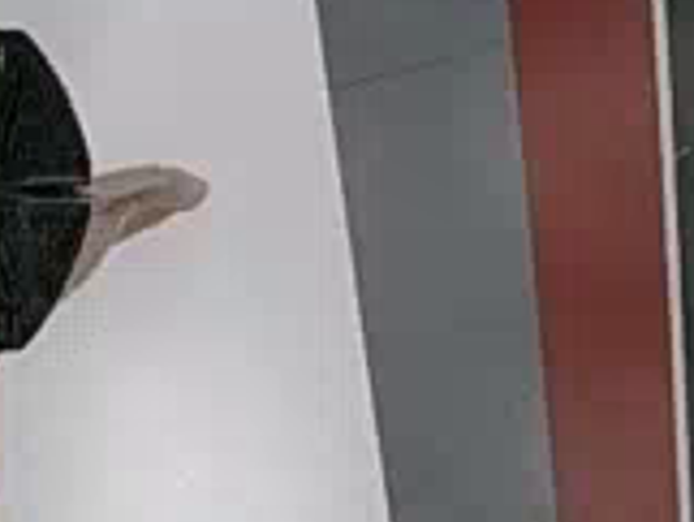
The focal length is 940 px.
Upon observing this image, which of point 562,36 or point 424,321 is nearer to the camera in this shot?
point 424,321

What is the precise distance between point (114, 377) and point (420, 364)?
1627 millimetres

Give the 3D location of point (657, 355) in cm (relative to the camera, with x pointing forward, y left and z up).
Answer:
(292.6, -98.4, -29.8)

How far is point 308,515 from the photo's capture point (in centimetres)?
41.0

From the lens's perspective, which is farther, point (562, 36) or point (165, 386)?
point (562, 36)

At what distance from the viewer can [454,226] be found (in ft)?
6.53

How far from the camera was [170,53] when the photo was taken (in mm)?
328

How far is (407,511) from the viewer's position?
6.348 ft

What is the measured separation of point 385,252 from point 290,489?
4.654 feet

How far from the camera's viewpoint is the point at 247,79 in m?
0.36

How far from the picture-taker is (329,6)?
1616 mm

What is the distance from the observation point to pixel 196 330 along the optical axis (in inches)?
13.82

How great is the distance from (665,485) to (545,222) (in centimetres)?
125.5

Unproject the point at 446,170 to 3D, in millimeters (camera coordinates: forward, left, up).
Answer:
(1941, -210, 191)

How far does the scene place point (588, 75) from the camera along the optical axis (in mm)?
2416

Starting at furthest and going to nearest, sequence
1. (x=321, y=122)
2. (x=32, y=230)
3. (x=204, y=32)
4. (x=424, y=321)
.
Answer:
(x=424, y=321) → (x=321, y=122) → (x=204, y=32) → (x=32, y=230)

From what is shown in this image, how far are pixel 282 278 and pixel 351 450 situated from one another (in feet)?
0.31
